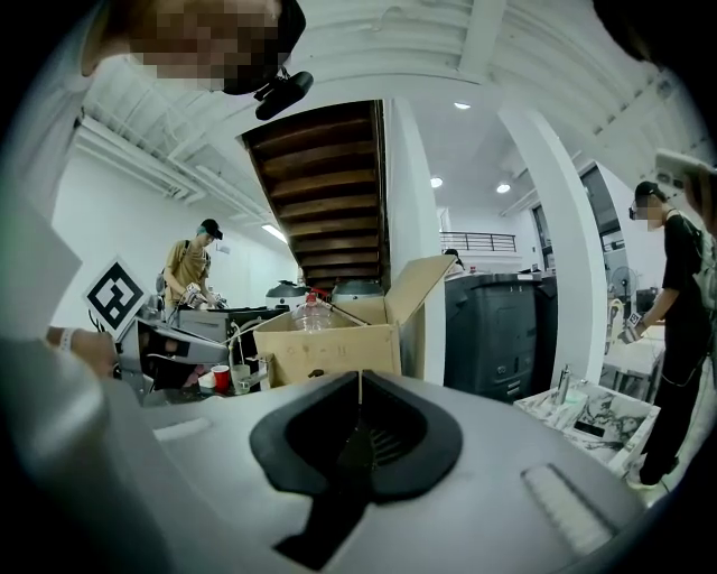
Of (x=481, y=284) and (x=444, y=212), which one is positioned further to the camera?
(x=444, y=212)

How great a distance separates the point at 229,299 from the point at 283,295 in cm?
177.4

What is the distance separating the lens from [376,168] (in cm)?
140.8

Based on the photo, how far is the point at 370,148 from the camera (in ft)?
4.287

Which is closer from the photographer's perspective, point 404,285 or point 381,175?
point 404,285

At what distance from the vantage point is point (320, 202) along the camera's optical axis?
1.791 metres

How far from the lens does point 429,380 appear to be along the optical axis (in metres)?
0.676

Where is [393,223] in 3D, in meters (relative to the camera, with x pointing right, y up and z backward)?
(0.384, 0.687, -1.753)

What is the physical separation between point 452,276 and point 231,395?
4.001 feet

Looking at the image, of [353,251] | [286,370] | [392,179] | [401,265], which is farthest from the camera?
[353,251]

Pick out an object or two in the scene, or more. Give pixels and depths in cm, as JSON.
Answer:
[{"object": "red cap", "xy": [312, 298], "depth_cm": 99.5}]

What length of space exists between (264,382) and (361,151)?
1.809m

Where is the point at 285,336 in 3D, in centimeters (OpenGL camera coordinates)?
(-24.9, -17.0, -53.8)

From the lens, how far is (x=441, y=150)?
10.390ft

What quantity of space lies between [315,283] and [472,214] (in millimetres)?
6152

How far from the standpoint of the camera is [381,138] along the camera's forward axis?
4.174 ft

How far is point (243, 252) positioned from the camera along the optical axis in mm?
2870

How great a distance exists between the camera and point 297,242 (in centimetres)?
228.0
